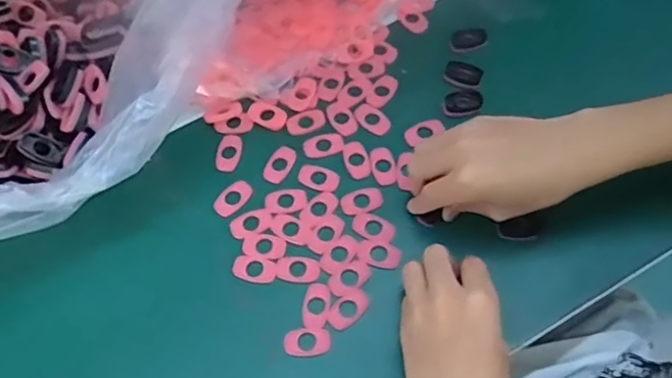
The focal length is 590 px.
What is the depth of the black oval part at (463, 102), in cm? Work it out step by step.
Edge pixels: (443, 105), (483, 100)
Physical size ≈ 3.4 cm
Size in the image = sqrt((483 - 443)^2 + (105 - 100)^2) = 40 px
Depth = focal length * physical size / size in the image = 590 * 3.4 / 40 = 50.1 cm
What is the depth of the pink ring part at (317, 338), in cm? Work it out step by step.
Edge pixels: (283, 342), (331, 342)
Physical size ≈ 3.4 cm
Size in the image = 331 - 283 = 48 px
Depth = focal length * physical size / size in the image = 590 * 3.4 / 48 = 41.8 cm
